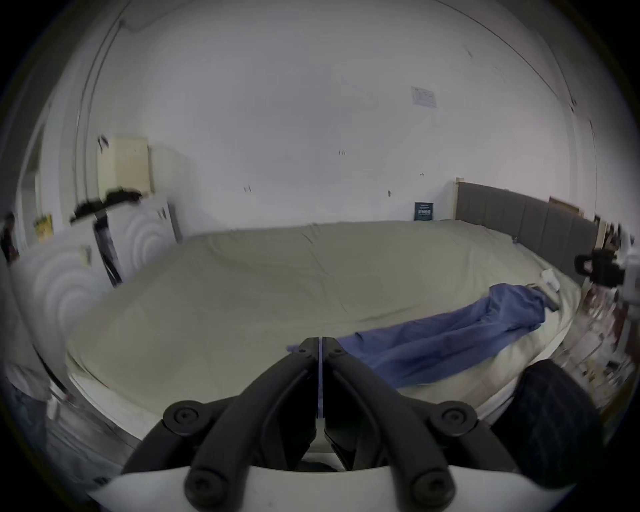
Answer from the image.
Prompt: Is the spot at (477, 169) more remote from the camera than the spot at (303, 121)?
Response: Yes

Prompt: Is the spot at (166, 280) more remote from the camera than the spot at (361, 174)?
Response: No

Prompt: Is the spot at (412, 296) more remote from the camera than the spot at (318, 221)?
Response: No

Prompt: Find the distance between the spot at (433, 189) and the camera.
Response: 124.4 cm

Prompt: Compute the norm of the vector from the spot at (166, 280) to the spot at (318, 221).
Response: 98.0 cm

